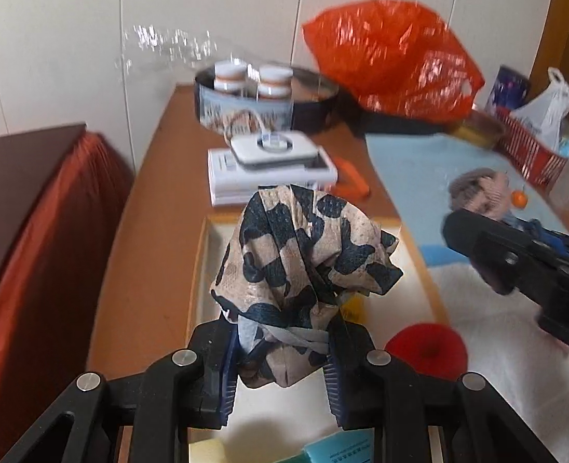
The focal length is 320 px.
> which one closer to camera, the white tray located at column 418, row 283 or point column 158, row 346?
Point column 158, row 346 is nearer the lens.
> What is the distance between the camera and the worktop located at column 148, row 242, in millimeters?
Looks like 306 millimeters.
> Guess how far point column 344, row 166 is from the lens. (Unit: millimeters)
The camera is 444 millimeters from point column 344, row 166.
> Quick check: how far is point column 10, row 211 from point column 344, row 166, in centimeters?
Around 55.9 centimeters.
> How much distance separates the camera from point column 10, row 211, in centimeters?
It's roughly 39.9 centimeters from the lens.
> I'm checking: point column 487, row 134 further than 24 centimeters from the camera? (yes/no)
Yes.
